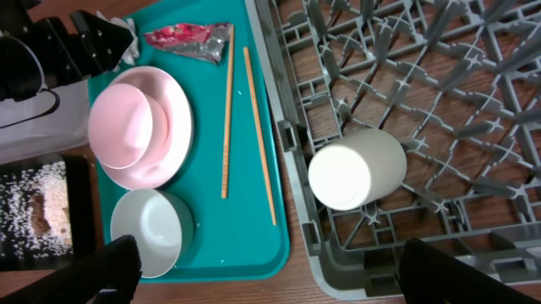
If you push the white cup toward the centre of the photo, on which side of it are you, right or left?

right

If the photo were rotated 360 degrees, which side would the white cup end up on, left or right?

right

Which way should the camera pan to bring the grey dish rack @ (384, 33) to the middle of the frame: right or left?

right

